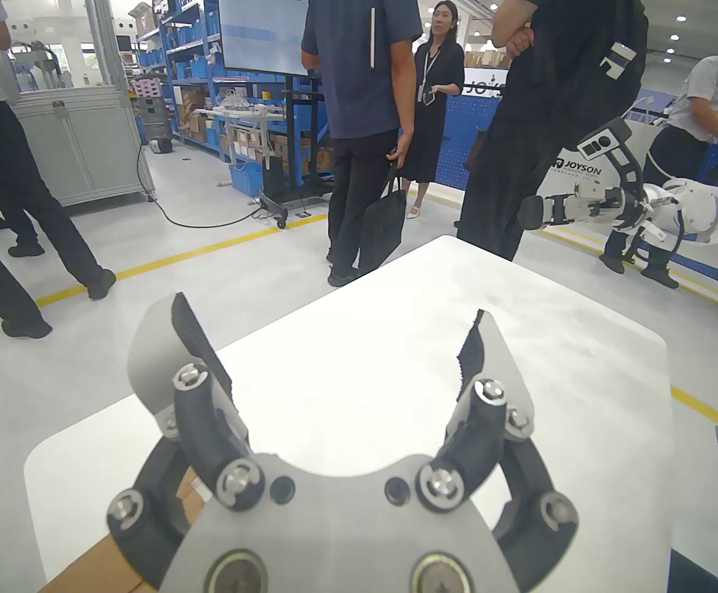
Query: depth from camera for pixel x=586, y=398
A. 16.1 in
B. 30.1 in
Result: A. 16.1 in
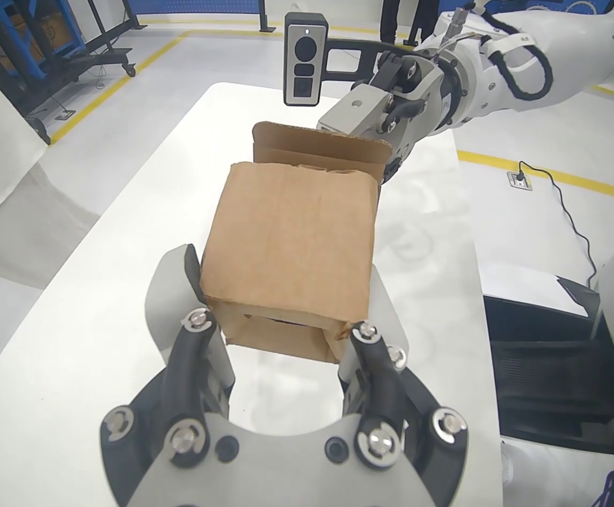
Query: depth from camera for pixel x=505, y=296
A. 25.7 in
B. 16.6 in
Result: A. 25.7 in
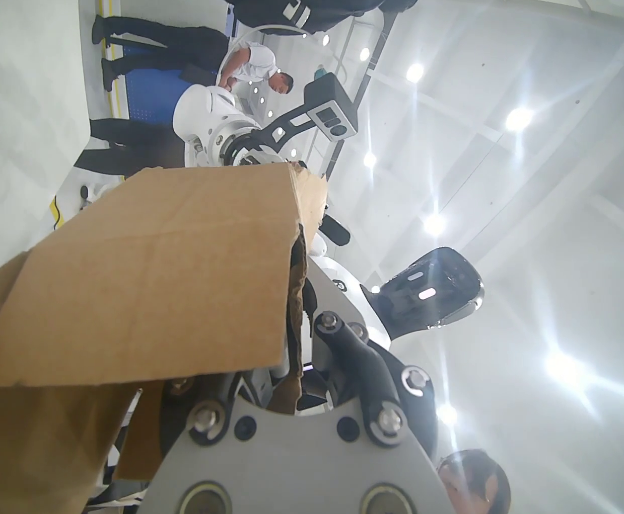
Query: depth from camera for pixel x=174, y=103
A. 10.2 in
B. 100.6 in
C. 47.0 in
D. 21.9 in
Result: B. 100.6 in
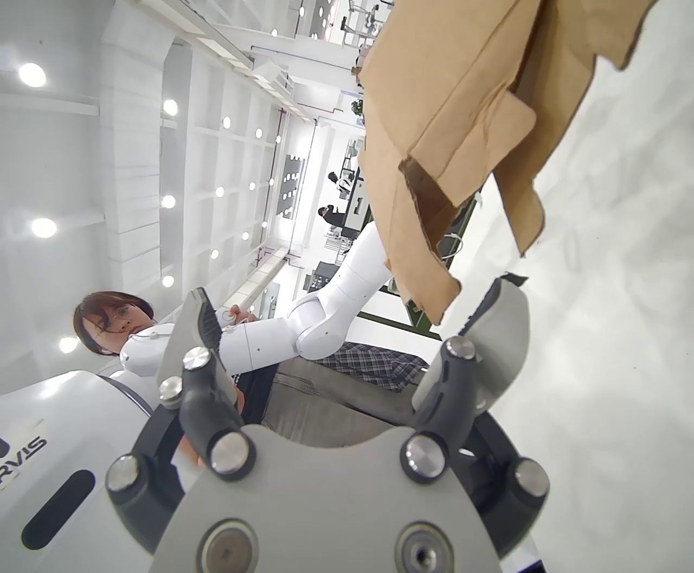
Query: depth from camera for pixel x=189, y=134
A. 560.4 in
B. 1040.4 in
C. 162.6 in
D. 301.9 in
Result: C. 162.6 in
